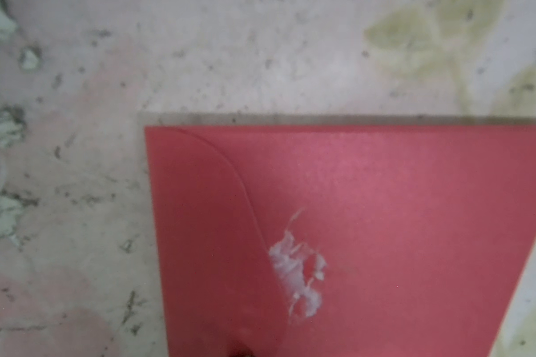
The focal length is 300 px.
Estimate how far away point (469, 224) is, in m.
0.084
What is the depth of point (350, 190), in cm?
7.8
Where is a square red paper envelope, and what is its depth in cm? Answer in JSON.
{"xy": [421, 232], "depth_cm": 8.4}
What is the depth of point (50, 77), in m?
0.064
